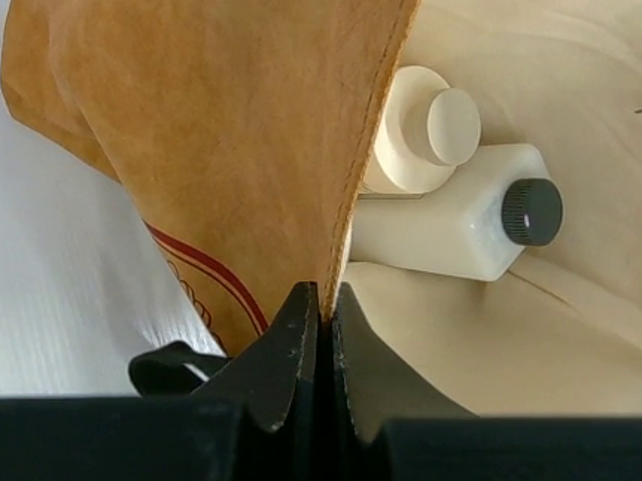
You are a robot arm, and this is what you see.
- the tan cloth at (222, 58) further than 10 centimetres from cam
- yes
- Tell me the distance from the camera to point (115, 297). Give it in cm. A rough figure will do. Say it as you would aloud.
- thirty-five centimetres
- At what distance from the camera does the squat cream bottle at (423, 133) appear? Give it in cm. A rough figure will do. Say it as you would aloud.
- twenty-nine centimetres
